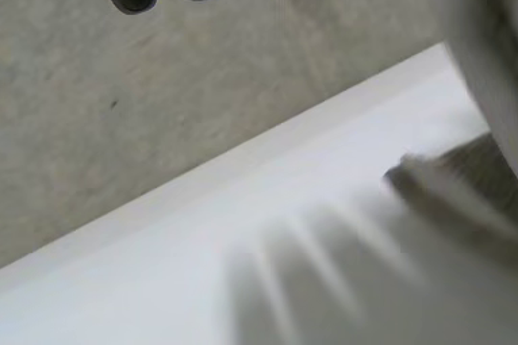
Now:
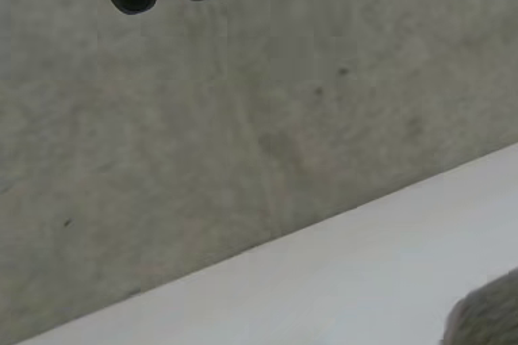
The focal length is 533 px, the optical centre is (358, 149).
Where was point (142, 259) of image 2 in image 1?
[193, 133]
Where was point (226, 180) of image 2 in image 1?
[264, 45]
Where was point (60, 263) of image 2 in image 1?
[115, 144]
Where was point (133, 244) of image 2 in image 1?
[182, 119]
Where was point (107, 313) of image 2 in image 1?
[168, 186]
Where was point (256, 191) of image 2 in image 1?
[296, 54]
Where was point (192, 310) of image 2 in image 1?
[249, 166]
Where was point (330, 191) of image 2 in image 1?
[373, 47]
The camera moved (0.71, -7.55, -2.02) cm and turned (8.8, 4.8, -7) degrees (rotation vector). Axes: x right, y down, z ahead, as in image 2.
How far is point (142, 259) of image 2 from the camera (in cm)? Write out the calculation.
Match in image 1: (193, 133)
Lens distortion: small
Without the rotation = (193, 133) rotated by (-8.8, -4.8, 7) degrees = (140, 192)
Shift in y = 192 − 259 = -67 px
Pixels from centre = 192 − 149 = 43 px
Depth = (focal length × move down − pixels from centre × move ahead) ÷ shift = (533 × (-7.55) − 43 × (-2.02)) ÷ (-67) = (-4024.15 − (-86.86)) ÷ (-67) = -3937.29 ÷ (-67) = 58.8 cm
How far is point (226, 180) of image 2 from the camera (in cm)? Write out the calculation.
Match in image 1: (264, 45)
Lens distortion: small
Without the rotation = (264, 45) rotated by (-8.8, -4.8, 7) degrees = (228, 114)
Shift in y = 114 − 180 = -66 px
Pixels from centre = 114 − 149 = -35 px
Depth = (focal length × move down − pixels from centre × move ahead) ÷ shift = (533 × (-7.55) − (-35) × (-2.02)) ÷ (-66) = (-4024.15 − 70.7) ÷ (-66) = -4094.85 ÷ (-66) = 62.0 cm
